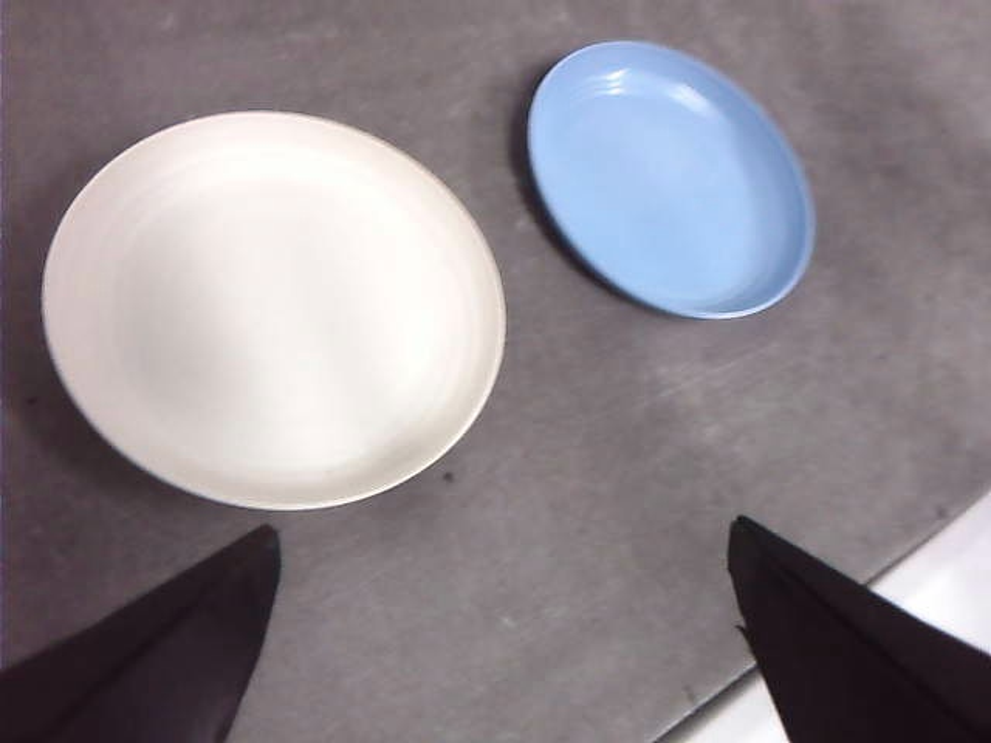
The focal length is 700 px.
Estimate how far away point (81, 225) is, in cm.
30.8
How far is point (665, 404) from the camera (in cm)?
40.9
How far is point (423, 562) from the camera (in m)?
0.331
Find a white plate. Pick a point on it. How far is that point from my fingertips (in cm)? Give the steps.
Where the fingertips would meet: at (512, 541), depth ≈ 12.3 cm
White plate: at (273, 307), depth ≈ 34.6 cm
Forward = object depth - fingertip depth = 34.6 - 12.3 = 22.3 cm
Right of the fingertips ≈ -11.6 cm
Down from the fingertips ≈ -6.2 cm
Straight-line distance = sqrt(forward^2 + right^2 + down^2) = sqrt(22.3^2 + (-11.6)^2 + (-6.2)^2) = 25.9 cm
